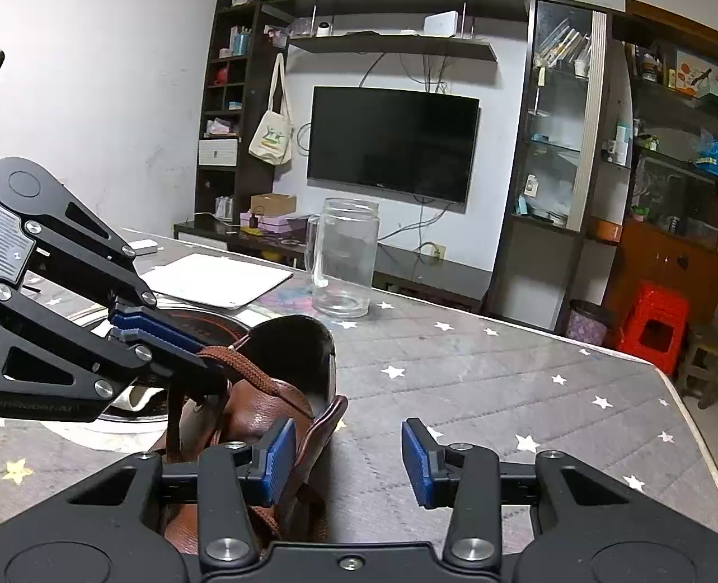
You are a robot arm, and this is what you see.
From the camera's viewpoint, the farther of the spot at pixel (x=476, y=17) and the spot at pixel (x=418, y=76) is the spot at pixel (x=418, y=76).
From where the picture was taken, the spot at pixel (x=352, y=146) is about 2.43 m away.
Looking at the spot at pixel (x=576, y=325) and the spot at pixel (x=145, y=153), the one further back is the spot at pixel (x=145, y=153).
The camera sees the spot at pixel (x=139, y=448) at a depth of 0.25 m.
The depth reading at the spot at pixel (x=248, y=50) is 2.25 m.
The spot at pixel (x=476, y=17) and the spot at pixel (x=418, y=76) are 0.50 m apart.
